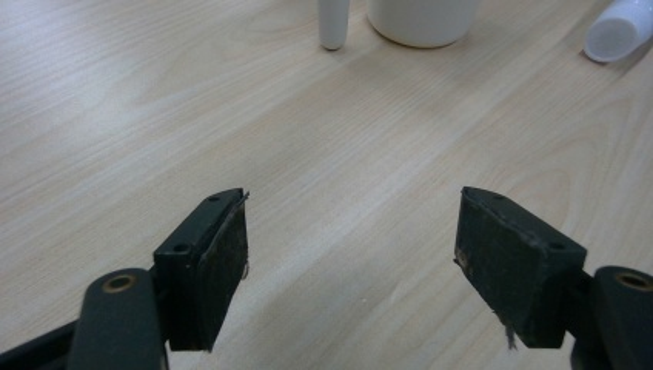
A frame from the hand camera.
**Question:** Compute the depth of pixel column 107, row 84 in camera coordinates. Tell me briefly.
**Answer:** Pixel column 107, row 84 lies at roughly 7.5 in from the camera.

**Question:** Compute the depth of pixel column 364, row 39 in camera coordinates. Tell me briefly.
**Answer:** Pixel column 364, row 39 lies at roughly 8.6 in from the camera.

**Question:** Compute the depth of pixel column 23, row 34 in camera coordinates. Tell me briefly.
**Answer:** Pixel column 23, row 34 lies at roughly 8.4 in from the camera.

**Question:** Compute the depth of pixel column 621, row 142 in camera coordinates. Tell me briefly.
**Answer:** Pixel column 621, row 142 lies at roughly 6.8 in from the camera.

**Question:** Compute the depth of pixel column 430, row 335 in camera coordinates. Tell me briefly.
**Answer:** Pixel column 430, row 335 lies at roughly 4.9 in from the camera.

**Question:** Compute the depth of pixel column 256, row 318 in camera coordinates. Tell me briefly.
**Answer:** Pixel column 256, row 318 lies at roughly 4.9 in from the camera.

**Question:** So how far away from us is pixel column 382, row 278 in this picture? Tell me briefly.
**Answer:** Pixel column 382, row 278 appears at a camera distance of 5.3 in.

